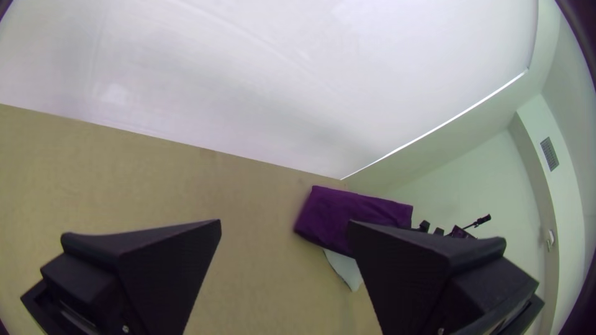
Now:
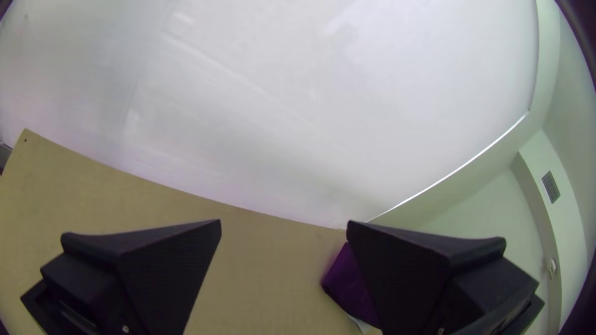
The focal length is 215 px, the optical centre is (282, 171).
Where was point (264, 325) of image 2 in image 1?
[235, 282]
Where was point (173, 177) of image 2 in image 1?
[140, 125]
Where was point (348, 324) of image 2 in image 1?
[336, 281]
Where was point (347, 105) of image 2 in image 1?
[321, 30]
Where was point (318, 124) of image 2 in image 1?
[290, 52]
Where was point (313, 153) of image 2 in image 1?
[288, 87]
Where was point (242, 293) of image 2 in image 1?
hidden
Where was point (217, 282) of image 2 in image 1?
hidden
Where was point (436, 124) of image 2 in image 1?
[426, 63]
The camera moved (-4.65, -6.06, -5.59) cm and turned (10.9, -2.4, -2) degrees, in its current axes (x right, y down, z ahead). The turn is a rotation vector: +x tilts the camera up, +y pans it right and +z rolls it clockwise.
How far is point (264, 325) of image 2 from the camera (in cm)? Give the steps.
Match in image 1: (235, 282)
Lens distortion: too large to triangulate
Estimated depth: about 39.1 cm
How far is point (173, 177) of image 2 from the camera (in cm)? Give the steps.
Match in image 1: (140, 125)
Lens distortion: too large to triangulate
Estimated depth: about 57.4 cm
